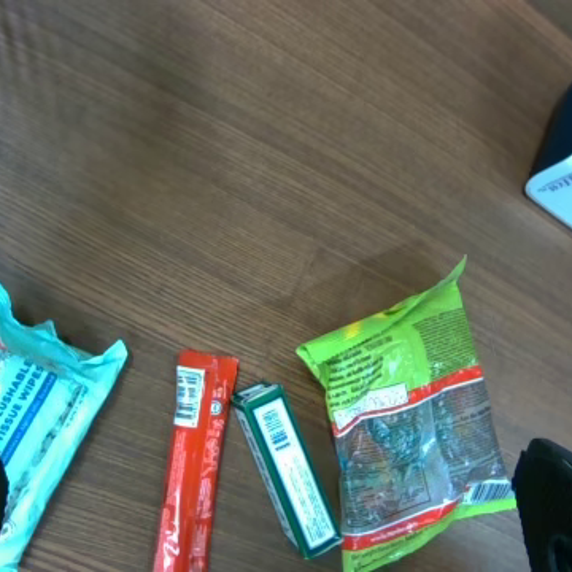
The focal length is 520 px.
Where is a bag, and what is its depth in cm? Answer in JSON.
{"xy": [394, 366], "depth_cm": 30.4}
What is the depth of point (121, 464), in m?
0.28
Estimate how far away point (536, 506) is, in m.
0.09
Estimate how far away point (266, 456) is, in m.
0.28
